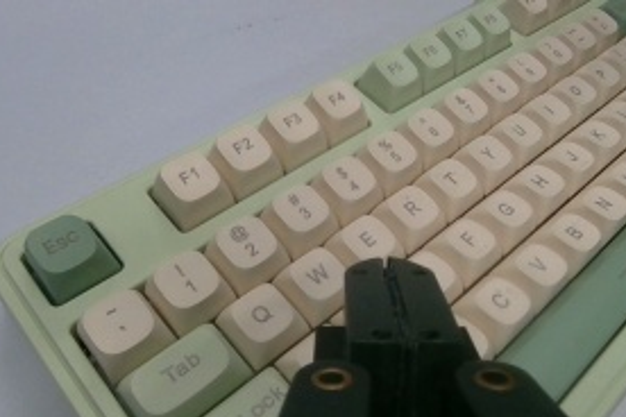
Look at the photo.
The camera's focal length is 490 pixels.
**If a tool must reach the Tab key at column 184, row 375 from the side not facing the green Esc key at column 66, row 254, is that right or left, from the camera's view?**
Right.

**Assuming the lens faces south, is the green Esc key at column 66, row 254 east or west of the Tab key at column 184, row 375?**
East.

